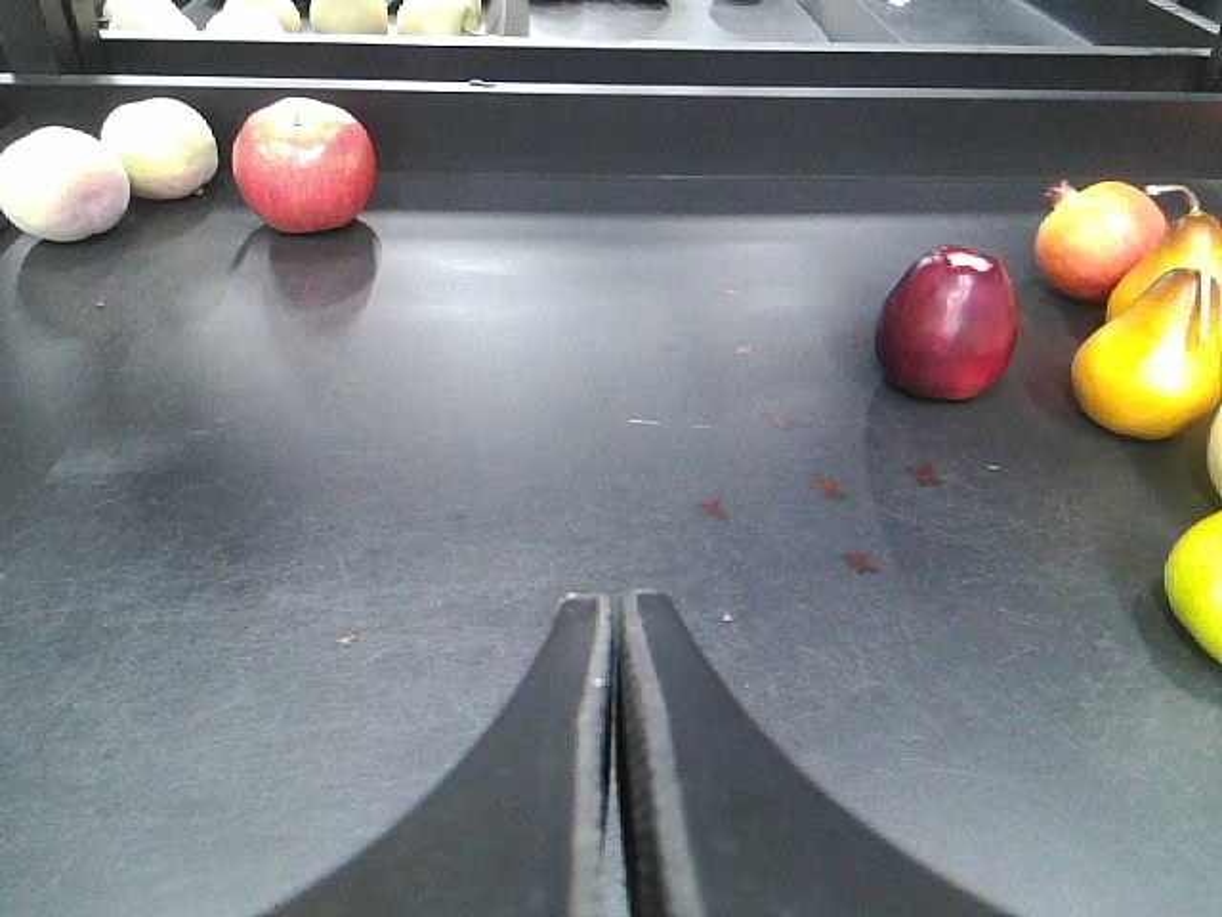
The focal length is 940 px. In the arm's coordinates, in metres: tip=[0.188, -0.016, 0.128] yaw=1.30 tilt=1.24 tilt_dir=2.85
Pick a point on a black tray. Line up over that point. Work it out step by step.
Black tray: pixel (478, 480)
Where the gripper would land: below the image
Offset right in the image ≈ -0.048 m
Offset up in the image ≈ 0.286 m
Image right, in the arm's axes = (cos(yaw), sin(yaw)) = (cos(1.30), sin(1.30)) = (0.267, 0.964)
Image up, in the arm's axes = (-sin(yaw), cos(yaw)) = (-0.964, 0.267)
Move = offset right × image right + offset up × image up = -0.048 × (0.267, 0.964) + 0.286 × (-0.964, 0.267) = (-0.289, 0.030) m
New position = tip + move = (0.188, -0.016) + (-0.289, 0.030) = (-0.101, 0.014) m
Distance to move = √((-0.289)² + 0.030²) = 0.291 m
Lined up to begin with (within 0.02 m)? 0.291 ≥ 0.02, so no
